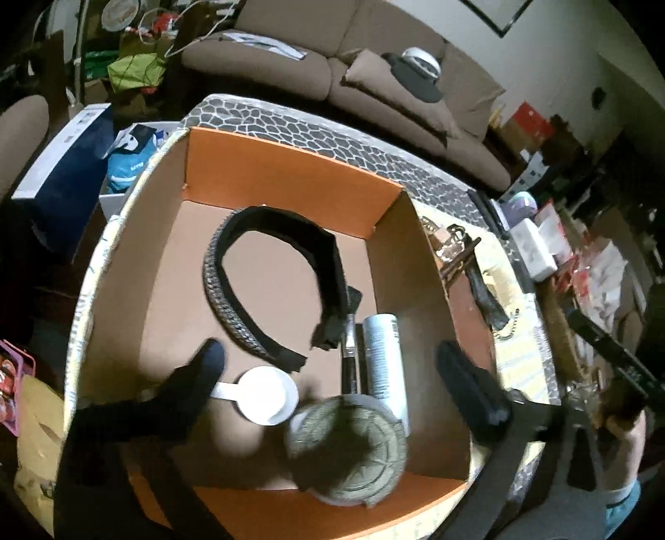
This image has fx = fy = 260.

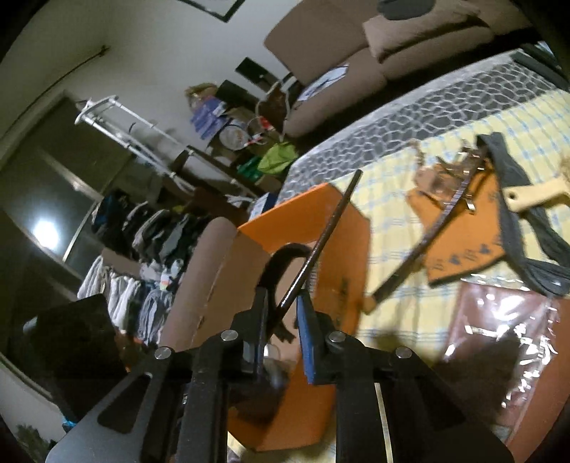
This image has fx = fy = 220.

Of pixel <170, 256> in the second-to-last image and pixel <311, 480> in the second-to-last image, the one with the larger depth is pixel <170, 256> in the second-to-last image.
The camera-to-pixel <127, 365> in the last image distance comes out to 13.2 cm.
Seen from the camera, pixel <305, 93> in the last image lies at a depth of 106.1 cm.
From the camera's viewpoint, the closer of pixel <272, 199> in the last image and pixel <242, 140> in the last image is pixel <272, 199> in the last image.
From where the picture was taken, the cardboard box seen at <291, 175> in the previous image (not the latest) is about 24.3 cm away.
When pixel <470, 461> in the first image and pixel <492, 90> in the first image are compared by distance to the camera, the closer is pixel <470, 461> in the first image.
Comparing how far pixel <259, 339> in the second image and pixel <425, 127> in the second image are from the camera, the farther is pixel <425, 127> in the second image.
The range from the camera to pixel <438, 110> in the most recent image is 26.9 cm.
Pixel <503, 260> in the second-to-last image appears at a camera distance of 53.3 cm.
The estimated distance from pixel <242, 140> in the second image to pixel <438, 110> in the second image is 152.3 cm.
